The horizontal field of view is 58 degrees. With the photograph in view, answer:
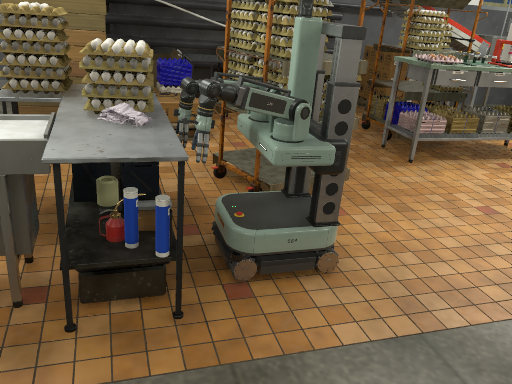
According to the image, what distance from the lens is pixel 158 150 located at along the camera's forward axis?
1.63m

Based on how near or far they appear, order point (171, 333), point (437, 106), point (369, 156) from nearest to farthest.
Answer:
point (171, 333)
point (369, 156)
point (437, 106)

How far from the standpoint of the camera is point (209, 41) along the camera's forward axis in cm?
568.8

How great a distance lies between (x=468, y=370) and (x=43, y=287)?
175.4 centimetres

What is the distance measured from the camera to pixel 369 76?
19.990ft

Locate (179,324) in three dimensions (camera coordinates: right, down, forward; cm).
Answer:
(-30.5, 52.8, 185.3)

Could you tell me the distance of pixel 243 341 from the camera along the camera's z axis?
5.871 ft

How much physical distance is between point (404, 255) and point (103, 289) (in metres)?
1.57

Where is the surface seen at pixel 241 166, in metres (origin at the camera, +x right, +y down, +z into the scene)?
(-0.101, -0.177, 3.231)

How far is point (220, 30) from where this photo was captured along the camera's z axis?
5.68 metres

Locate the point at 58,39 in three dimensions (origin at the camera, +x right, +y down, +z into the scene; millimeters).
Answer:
(-952, -735, 2240)

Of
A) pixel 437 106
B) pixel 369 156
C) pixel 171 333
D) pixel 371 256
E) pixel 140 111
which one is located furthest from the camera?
pixel 437 106

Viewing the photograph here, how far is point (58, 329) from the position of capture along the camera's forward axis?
5.801 ft

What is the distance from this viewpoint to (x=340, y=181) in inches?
84.09

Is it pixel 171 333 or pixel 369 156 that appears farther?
pixel 369 156

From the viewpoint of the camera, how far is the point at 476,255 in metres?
2.60

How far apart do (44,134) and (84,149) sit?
19.8 centimetres

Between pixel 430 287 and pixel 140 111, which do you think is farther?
pixel 430 287

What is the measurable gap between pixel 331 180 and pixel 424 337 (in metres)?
0.77

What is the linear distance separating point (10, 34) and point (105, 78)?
2.030ft

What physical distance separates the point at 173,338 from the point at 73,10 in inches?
117.38

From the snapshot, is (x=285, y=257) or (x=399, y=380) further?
(x=285, y=257)

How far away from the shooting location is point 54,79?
2.44 m
